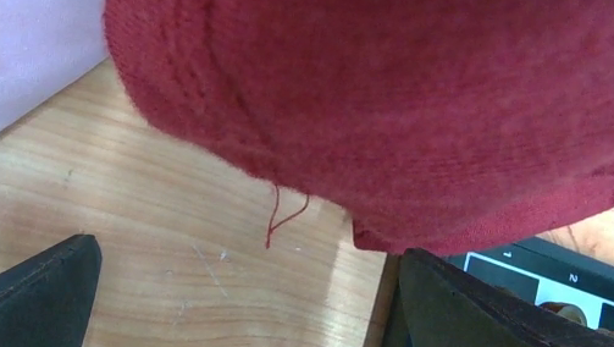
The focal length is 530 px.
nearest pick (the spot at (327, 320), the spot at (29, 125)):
The spot at (29, 125)
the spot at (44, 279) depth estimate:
10.5 cm
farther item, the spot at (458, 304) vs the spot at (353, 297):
The spot at (353, 297)
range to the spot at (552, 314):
9.7 cm
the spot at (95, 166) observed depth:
14.8 cm
